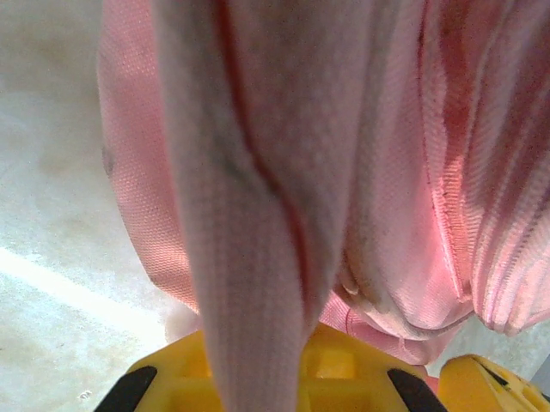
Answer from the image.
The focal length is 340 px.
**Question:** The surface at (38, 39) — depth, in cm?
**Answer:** Its depth is about 10.4 cm.

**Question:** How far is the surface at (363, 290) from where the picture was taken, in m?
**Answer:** Estimated at 0.105 m.

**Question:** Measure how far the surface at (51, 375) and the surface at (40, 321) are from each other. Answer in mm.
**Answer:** Estimated: 28 mm.

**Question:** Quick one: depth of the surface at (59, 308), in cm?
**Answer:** The camera is 13.5 cm from the surface at (59, 308).

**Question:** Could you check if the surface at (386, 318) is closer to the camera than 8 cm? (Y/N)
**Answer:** N

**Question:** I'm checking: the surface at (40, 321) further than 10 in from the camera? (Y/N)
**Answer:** N

